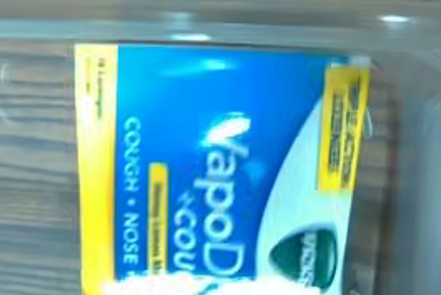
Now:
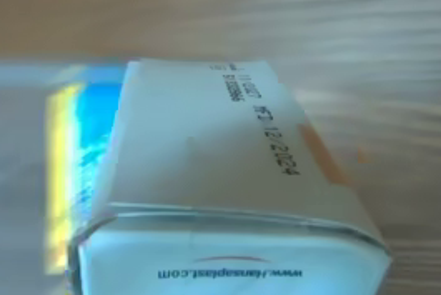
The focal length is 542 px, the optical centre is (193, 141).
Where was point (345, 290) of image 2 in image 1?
moved
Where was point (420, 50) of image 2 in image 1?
out of view
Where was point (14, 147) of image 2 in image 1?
out of view
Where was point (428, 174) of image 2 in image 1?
out of view
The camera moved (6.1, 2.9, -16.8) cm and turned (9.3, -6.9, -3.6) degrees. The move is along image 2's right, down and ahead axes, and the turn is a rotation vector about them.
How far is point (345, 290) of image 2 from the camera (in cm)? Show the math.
In image 1: it moved, so can't triangulate
Depth by eye ≈ 6.5 cm
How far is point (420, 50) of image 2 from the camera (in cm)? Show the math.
In image 1: out of view, so can't triangulate
Depth by eye ≈ 30.2 cm
